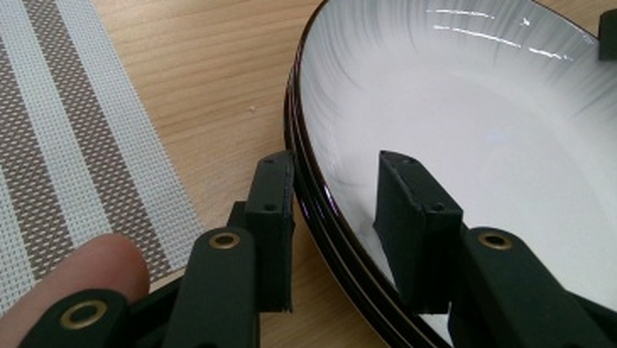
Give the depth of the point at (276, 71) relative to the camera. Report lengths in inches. 6.8 inches
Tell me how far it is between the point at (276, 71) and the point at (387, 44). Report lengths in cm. 5.3 centimeters
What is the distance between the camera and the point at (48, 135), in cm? 12.5 centimeters
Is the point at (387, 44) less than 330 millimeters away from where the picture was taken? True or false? true
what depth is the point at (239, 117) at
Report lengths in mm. 154 millimeters
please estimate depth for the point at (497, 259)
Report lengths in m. 0.062 meters
